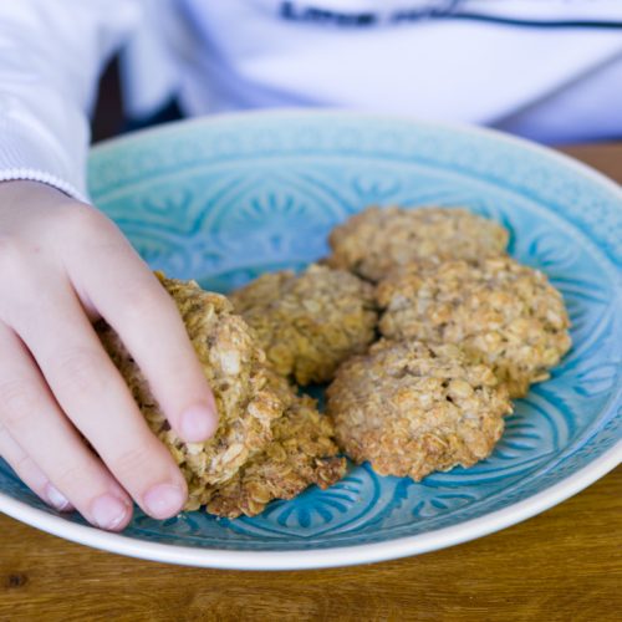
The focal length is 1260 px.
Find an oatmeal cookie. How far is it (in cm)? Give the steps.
Position in the image: (225, 382)
Endpoints: (188, 283), (228, 479)
Size in the image = √((228 - 188)² + (479 - 283)²) = 200 px
Physical size ≈ 5.3 cm
Depth = focal length × physical size / size in the image = 1260 × 5.3 / 200 = 33.4 cm
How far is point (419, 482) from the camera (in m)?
0.349
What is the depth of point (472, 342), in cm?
38.6
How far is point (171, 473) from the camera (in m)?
0.314
